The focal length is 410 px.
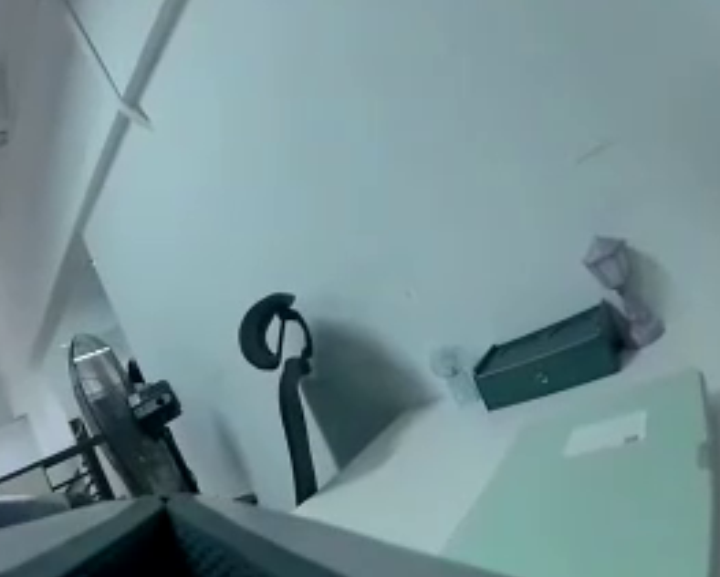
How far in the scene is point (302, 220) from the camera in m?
1.10

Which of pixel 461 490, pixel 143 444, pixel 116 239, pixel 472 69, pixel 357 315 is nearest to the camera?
pixel 461 490

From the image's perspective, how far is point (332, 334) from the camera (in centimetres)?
114.1

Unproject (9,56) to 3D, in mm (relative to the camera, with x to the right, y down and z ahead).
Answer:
(-2004, -1525, 1709)

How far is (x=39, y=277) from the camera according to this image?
2376 millimetres

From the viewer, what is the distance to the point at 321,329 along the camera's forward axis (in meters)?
1.16

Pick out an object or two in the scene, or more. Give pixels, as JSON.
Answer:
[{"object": "folder", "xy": [587, 504]}]

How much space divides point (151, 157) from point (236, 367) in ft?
2.83

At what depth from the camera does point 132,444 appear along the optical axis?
1.22 meters

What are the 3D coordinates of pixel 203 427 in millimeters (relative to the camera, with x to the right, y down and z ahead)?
(-641, 622, 1668)

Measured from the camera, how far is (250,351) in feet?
2.72

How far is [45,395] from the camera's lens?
3.44 m

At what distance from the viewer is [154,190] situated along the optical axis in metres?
1.42

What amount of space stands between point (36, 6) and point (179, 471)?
248.8 centimetres

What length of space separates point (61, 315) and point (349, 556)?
3526 millimetres

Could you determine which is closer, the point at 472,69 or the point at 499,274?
the point at 472,69

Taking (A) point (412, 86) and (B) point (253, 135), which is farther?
(B) point (253, 135)

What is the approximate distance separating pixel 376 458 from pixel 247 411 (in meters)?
0.76
